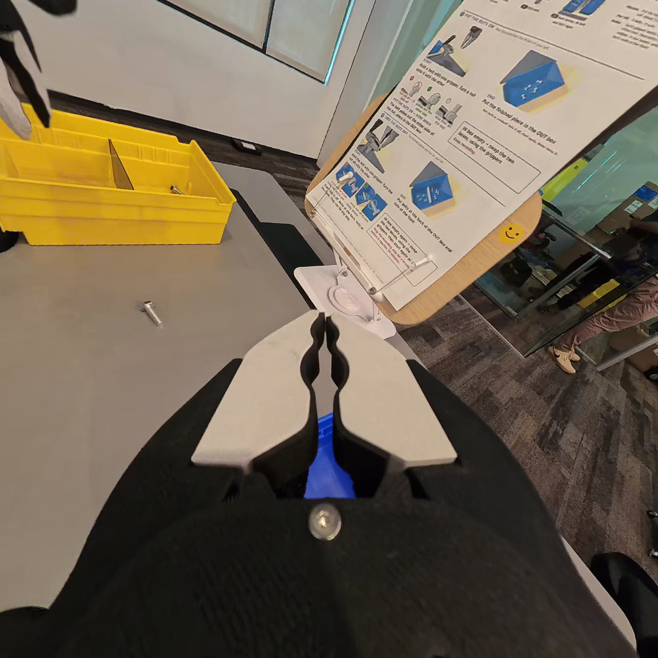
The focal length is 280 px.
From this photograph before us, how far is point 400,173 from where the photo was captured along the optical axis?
0.416m

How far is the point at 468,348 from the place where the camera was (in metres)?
2.126

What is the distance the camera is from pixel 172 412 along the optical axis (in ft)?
1.065

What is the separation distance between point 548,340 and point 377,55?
304.8 centimetres

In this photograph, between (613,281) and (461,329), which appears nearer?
(461,329)

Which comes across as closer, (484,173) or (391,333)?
(484,173)

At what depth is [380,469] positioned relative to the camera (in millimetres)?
67

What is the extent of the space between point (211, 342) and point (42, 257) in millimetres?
252

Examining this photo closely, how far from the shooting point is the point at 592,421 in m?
2.197

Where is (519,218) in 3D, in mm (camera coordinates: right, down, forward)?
(226, -131, 329)

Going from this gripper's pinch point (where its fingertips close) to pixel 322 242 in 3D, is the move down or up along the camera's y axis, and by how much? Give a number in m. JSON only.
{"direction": "up", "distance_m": 0.224}

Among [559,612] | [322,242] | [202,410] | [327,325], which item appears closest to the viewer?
[559,612]

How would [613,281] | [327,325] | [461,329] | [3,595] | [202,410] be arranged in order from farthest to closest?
[613,281], [461,329], [3,595], [327,325], [202,410]

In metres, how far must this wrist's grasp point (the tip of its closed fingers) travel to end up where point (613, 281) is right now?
4.723

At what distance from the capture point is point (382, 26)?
2546 millimetres

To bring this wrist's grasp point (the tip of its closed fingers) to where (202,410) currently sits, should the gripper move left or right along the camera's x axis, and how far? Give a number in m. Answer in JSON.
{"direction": "left", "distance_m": 0.034}

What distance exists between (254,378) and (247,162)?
3.118m

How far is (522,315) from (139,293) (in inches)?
133.07

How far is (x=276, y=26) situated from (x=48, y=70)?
1.735 m

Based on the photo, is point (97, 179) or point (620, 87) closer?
point (620, 87)

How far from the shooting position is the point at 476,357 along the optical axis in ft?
6.845

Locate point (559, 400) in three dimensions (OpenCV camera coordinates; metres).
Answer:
(1.825, 0.568, 2.186)

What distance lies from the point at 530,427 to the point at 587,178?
4.648 m

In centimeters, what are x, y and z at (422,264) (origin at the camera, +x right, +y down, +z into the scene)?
(13.1, -9.1, 39.0)

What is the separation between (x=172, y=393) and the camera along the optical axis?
339 millimetres

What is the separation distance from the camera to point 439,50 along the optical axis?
1.292 ft

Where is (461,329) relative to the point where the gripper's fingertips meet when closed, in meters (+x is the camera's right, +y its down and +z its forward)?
(1.093, 0.010, 2.129)
